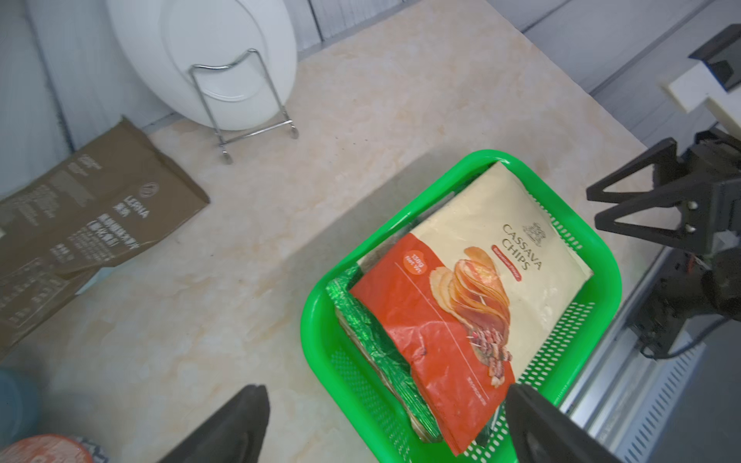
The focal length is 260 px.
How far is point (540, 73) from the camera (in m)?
0.574
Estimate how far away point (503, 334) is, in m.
0.281
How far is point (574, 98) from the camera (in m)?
0.565
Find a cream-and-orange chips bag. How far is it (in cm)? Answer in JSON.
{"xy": [469, 291], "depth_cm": 28.8}
